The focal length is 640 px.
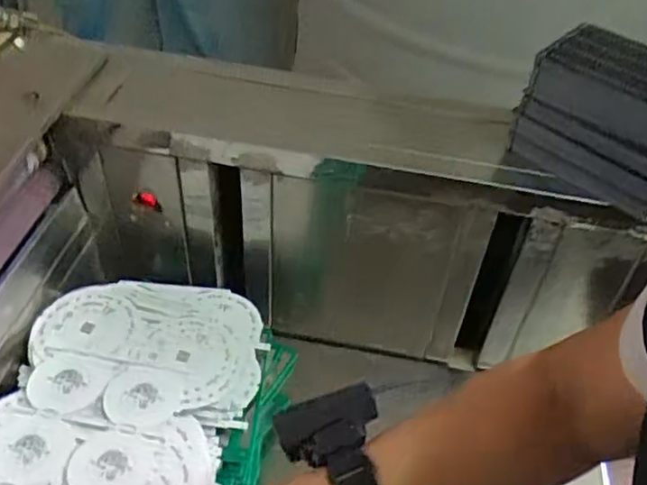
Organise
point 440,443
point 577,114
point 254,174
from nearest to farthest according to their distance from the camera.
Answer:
point 440,443
point 577,114
point 254,174

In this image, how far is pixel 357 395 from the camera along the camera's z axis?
0.440 metres

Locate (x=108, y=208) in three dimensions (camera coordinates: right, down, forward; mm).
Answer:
(-235, -37, 713)

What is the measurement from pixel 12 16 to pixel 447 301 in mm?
563

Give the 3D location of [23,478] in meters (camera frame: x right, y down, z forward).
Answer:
(-0.237, 0.187, 0.513)

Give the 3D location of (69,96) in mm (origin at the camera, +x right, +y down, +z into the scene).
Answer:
(-247, -142, 639)

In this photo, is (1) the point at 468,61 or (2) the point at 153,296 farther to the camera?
(1) the point at 468,61

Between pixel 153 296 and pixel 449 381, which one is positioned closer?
pixel 153 296

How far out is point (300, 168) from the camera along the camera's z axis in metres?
0.621

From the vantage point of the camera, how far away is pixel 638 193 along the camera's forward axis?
55.2 centimetres

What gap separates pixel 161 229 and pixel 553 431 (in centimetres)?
46.7

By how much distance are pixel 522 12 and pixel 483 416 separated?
0.813 meters

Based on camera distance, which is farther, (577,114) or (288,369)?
(288,369)

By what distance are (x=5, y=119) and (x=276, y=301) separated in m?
0.338

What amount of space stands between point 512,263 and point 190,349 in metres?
0.332

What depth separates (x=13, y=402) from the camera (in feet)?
1.844

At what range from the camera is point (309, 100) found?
2.218 feet

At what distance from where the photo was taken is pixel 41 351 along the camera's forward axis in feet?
1.993

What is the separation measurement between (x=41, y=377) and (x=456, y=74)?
792 millimetres

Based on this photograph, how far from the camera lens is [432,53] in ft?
3.383

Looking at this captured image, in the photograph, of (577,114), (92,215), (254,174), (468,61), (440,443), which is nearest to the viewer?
(440,443)

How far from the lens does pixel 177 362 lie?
602 mm

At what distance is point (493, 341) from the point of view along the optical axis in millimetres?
730
